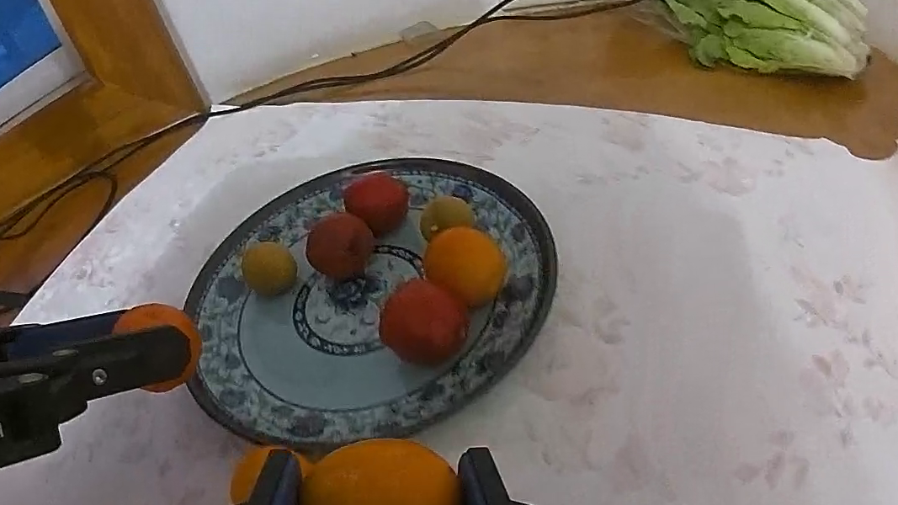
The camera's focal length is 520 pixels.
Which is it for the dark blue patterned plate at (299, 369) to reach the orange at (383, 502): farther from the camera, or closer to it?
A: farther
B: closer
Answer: B
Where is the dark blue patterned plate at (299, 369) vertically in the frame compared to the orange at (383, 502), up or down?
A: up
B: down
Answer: A
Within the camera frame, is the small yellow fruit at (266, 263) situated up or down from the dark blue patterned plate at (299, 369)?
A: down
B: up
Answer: B
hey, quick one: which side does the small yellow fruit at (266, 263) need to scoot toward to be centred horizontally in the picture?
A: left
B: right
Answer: B
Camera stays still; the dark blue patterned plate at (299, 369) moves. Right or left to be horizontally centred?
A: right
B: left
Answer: A
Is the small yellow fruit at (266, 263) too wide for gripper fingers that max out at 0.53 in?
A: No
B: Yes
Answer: B
